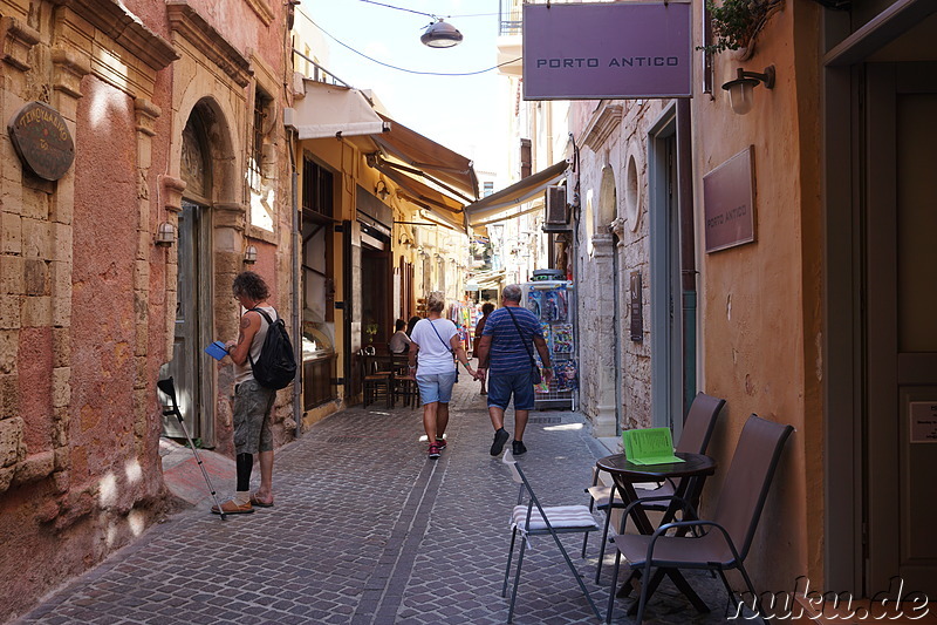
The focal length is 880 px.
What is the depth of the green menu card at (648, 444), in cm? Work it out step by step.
Endpoints: (622, 433), (682, 460)
Real size ≈ 32.4 cm
Size in pixels = √((682 - 622)² + (460 - 433)²) = 66 px
Distance = focal length · real size / size in pixels = 880 · 32.4 / 66 = 432.0 cm
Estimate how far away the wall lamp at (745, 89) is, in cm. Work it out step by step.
Endpoints: (730, 108), (774, 66)
Real size ≈ 28.7 cm
Size in pixels = √((774 - 730)² + (108 - 66)²) = 61 px
Distance = focal length · real size / size in pixels = 880 · 28.7 / 61 = 414.0 cm
